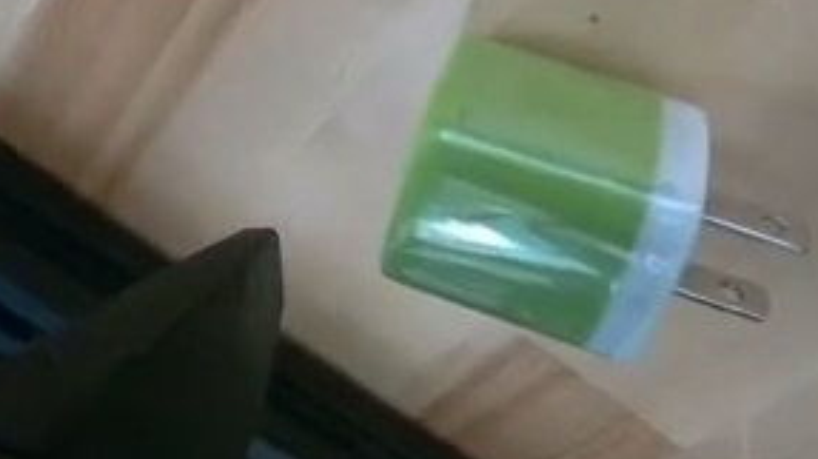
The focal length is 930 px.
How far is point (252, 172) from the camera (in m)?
0.147
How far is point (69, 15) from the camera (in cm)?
13.7
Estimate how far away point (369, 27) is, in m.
0.129
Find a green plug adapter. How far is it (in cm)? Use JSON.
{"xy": [551, 200], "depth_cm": 10.5}
